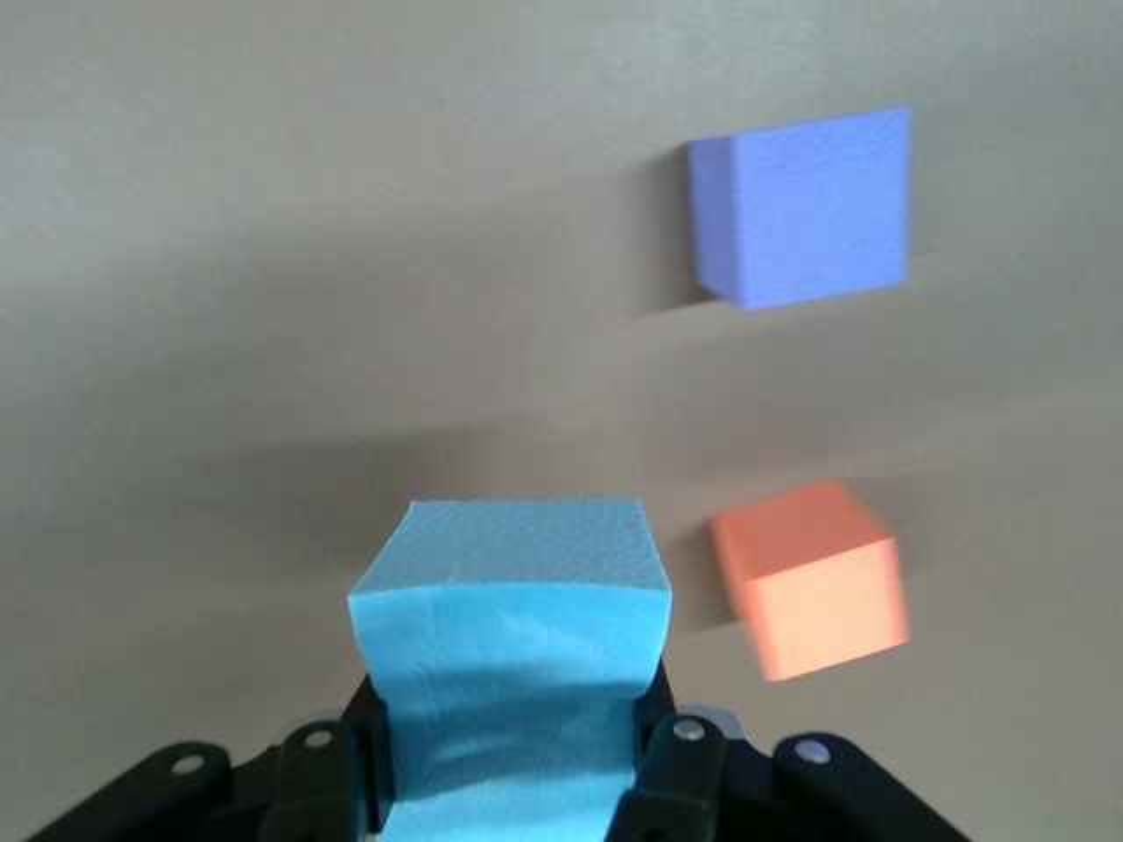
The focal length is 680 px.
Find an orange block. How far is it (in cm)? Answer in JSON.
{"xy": [809, 562], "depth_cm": 29.1}
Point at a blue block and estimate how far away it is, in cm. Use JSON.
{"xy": [801, 206], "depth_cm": 23.1}
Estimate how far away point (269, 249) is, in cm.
28.0
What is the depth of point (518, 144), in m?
0.272
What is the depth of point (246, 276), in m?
0.283
